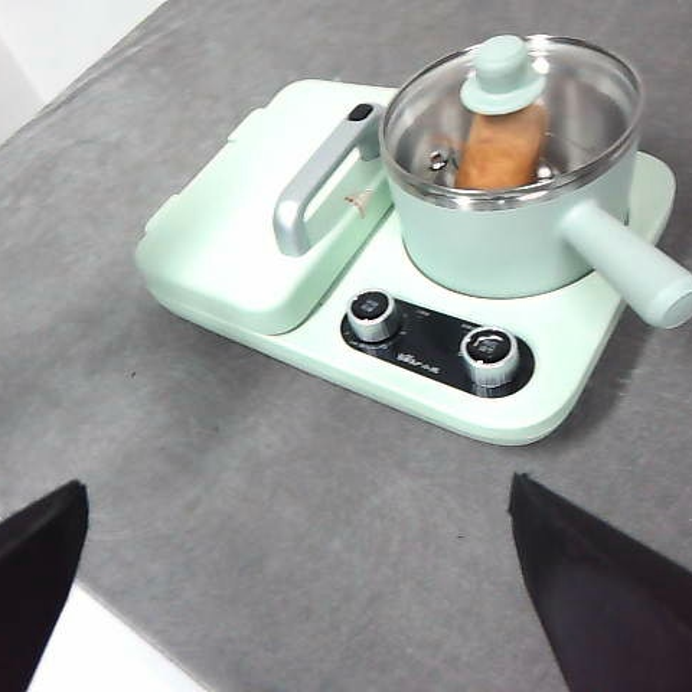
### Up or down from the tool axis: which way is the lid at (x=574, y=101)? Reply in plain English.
Move up.

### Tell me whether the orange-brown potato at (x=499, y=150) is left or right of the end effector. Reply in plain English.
Right, as far as I can tell.

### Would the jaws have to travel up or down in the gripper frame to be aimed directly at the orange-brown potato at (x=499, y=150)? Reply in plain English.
The gripper should go up.

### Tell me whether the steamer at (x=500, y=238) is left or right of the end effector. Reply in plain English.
Right, as far as I can tell.

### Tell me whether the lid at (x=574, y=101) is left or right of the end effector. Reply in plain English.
Right, as far as I can tell.

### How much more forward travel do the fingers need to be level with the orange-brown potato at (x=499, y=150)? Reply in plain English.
Still 12.3 inches.

